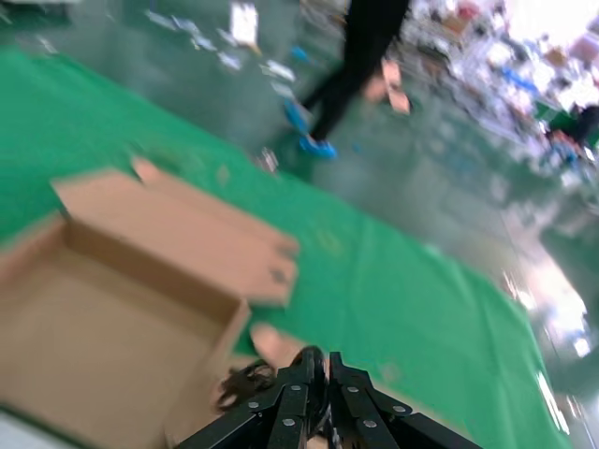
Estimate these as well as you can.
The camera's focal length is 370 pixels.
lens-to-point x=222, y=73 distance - 3.212m
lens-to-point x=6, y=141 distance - 0.545m
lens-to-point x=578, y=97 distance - 6.049m
